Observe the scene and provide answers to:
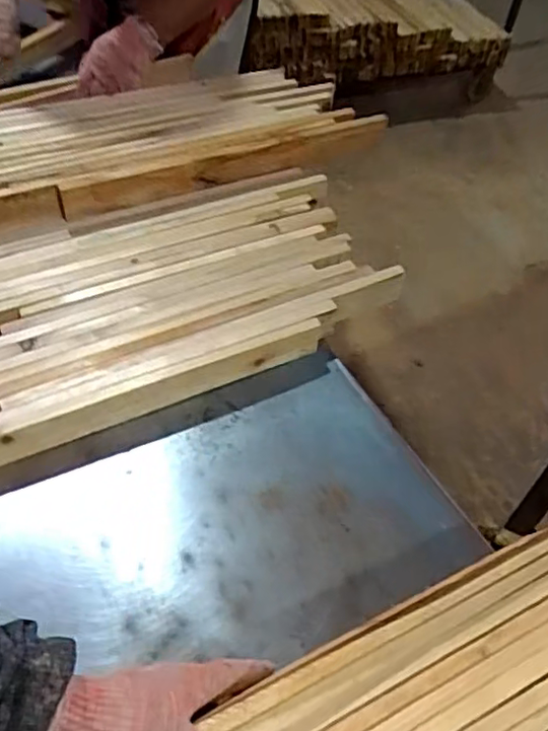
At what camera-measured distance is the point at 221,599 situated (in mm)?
566

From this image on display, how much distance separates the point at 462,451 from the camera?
5.155ft

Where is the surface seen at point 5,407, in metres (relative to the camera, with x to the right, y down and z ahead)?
(-0.270, 0.043, 0.632)

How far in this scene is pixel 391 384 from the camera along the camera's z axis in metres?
1.70

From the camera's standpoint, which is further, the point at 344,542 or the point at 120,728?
the point at 344,542

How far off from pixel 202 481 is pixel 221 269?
0.897 ft

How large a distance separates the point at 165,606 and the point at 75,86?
84.7cm

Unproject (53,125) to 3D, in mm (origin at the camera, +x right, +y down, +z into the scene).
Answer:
(-301, -326, 880)

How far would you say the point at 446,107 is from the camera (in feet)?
8.63

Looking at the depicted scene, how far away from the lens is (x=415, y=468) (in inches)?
26.23

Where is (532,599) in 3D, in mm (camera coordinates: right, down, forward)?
(222, 202, 530)

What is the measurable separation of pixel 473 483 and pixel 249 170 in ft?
2.90

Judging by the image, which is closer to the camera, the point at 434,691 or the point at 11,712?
the point at 11,712

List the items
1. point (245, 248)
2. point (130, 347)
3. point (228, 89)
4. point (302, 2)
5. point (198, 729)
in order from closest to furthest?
point (198, 729), point (130, 347), point (245, 248), point (228, 89), point (302, 2)

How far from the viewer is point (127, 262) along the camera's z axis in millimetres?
775

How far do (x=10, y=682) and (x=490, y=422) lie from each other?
137.7 cm

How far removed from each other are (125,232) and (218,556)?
42.6 cm

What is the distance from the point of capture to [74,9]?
4.195 feet

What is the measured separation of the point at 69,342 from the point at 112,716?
0.41 meters

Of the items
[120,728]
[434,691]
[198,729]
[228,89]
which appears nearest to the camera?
[120,728]

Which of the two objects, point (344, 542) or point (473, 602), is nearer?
point (473, 602)

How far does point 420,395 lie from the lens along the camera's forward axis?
169.4 centimetres

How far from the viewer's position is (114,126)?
87.5 centimetres
